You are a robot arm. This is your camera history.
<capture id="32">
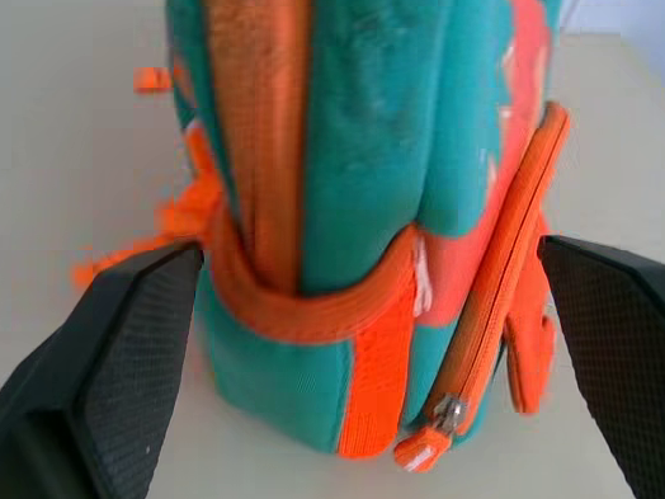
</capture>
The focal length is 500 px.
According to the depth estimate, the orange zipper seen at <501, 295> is 14 cm from the camera.
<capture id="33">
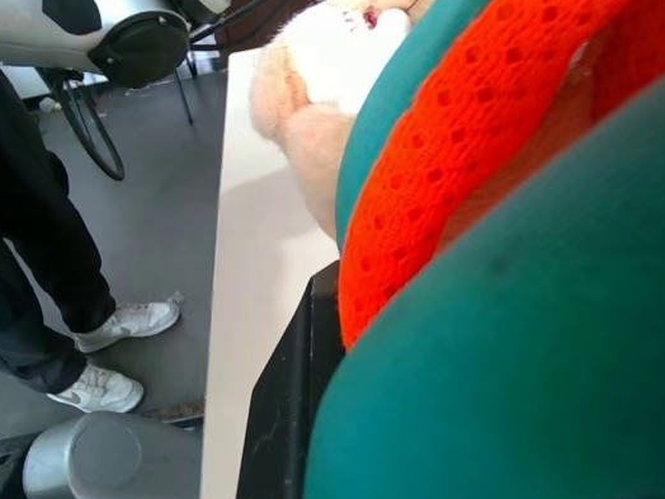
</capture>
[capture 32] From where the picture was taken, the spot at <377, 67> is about 7 cm away.
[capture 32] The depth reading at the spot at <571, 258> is 9 cm.
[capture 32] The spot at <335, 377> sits 12 cm from the camera.
